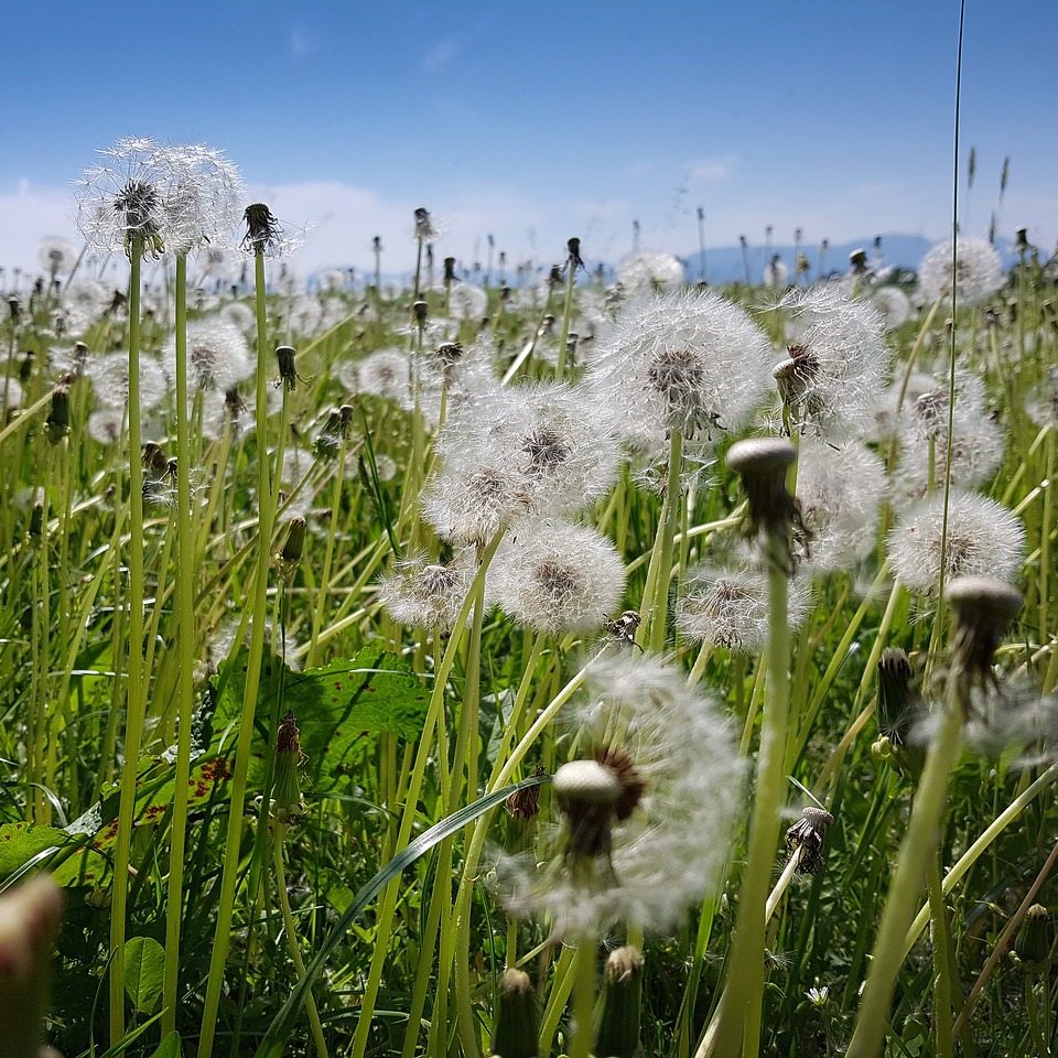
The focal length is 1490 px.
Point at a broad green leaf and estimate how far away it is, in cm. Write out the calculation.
Pixel: (333, 705)
Edges: (217, 700), (425, 709)
Span in pixels = sqrt((425 - 217)^2 + (709 - 700)^2) = 208 px
True span: about 8.1 cm
Distance from the camera = focal length * true span / span in pixels = 1490 * 8.1 / 208 = 58.0 cm
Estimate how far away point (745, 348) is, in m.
0.496
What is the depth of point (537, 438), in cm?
50.4
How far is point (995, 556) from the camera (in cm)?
54.8
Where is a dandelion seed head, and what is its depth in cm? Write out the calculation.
Pixel: (961, 544)
Edges: (886, 550), (1025, 532)
Span in pixels = sqrt((1025 - 886)^2 + (550 - 532)^2) = 140 px
True span: about 5.3 cm
Distance from the camera = focal length * true span / span in pixels = 1490 * 5.3 / 140 = 56.4 cm
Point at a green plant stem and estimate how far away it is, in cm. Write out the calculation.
Pixel: (131, 670)
Edges: (115, 1043), (137, 241)
Span in pixels = sqrt((137 - 115)^2 + (1043 - 241)^2) = 802 px
True span: about 22.9 cm
Distance from the camera = focal length * true span / span in pixels = 1490 * 22.9 / 802 = 42.5 cm
